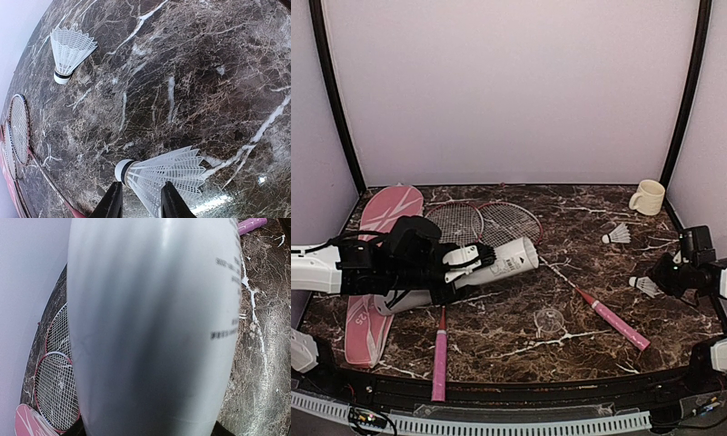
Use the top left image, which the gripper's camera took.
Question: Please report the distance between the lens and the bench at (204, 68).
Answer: I'd say 12.3 centimeters.

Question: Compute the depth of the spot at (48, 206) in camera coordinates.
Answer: Somewhere near 26.8 centimeters.

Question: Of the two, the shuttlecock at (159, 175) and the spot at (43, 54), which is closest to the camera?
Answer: The shuttlecock at (159, 175) is in front.

